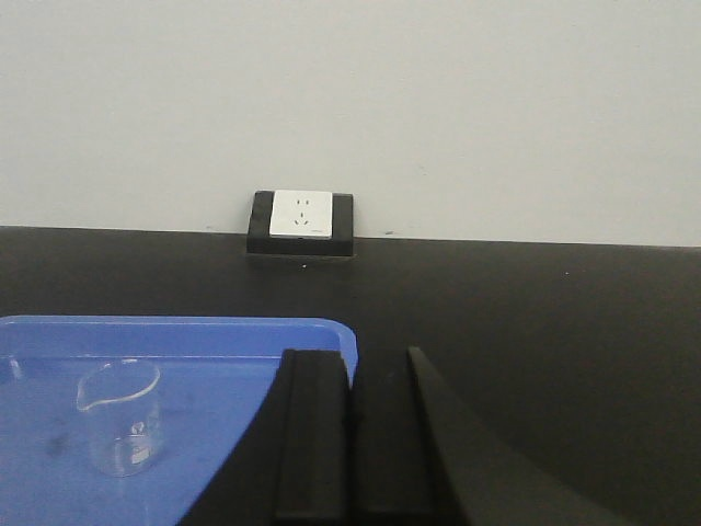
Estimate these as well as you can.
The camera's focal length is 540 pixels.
<question>What's the distance from my viewpoint to the spot at [110, 34] in centimetres? Answer in a sentence.</question>
<answer>The spot at [110, 34] appears at a camera distance of 73.7 centimeters.</answer>
<question>What's the distance from my viewpoint to the spot at [415, 106] in centimetres? Answer in a sentence.</question>
<answer>From the lens, the spot at [415, 106] is about 77.2 centimeters away.</answer>
<question>Quick one: depth of the spot at [459, 284] in centimetres? Answer in a sentence.</question>
<answer>The range from the camera to the spot at [459, 284] is 66.1 centimeters.</answer>
<question>Length of the straight line joining the spot at [415, 106] and the spot at [411, 483] in centimetres? Answer in a sentence.</question>
<answer>From the spot at [415, 106] to the spot at [411, 483] it is 73.4 centimeters.</answer>
<question>When you look at this photo, can you tell me which of the two, the spot at [411, 483] or the spot at [58, 388], is positioned farther away from the camera that took it? Answer in a sentence.</question>
<answer>Between the spot at [58, 388] and the spot at [411, 483], the one that lies farther from the camera is the spot at [58, 388].</answer>
